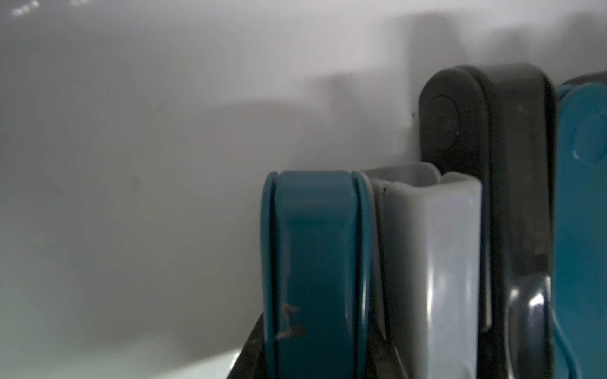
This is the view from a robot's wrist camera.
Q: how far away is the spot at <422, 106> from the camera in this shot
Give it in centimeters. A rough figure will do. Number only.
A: 8
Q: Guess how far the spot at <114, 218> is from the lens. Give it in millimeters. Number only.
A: 80
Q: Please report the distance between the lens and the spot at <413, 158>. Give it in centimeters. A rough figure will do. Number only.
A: 9
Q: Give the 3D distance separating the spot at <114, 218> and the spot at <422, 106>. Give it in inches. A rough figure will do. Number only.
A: 4
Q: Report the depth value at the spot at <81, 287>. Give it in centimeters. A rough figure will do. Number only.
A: 8
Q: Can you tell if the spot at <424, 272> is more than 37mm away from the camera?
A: yes
